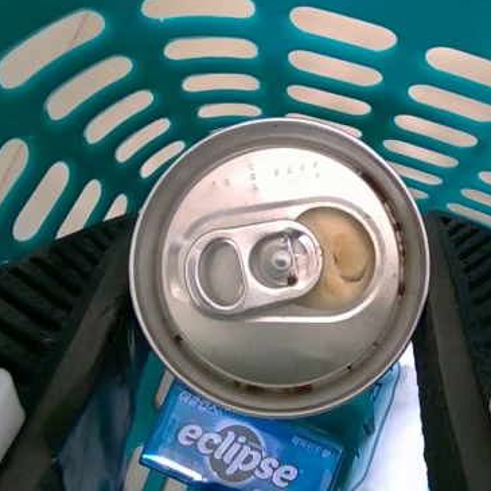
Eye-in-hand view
Before I do anything, I need to know how wide the can at 280,260 is. I need it in millimetres. Roughly is fine.
Answer:
Just about 57 mm.
Work out how far the small blue box at 258,464 is from the camera's viewpoint. I need it in millimetres. Roughly is fine.
Answer:
Maybe 209 mm.
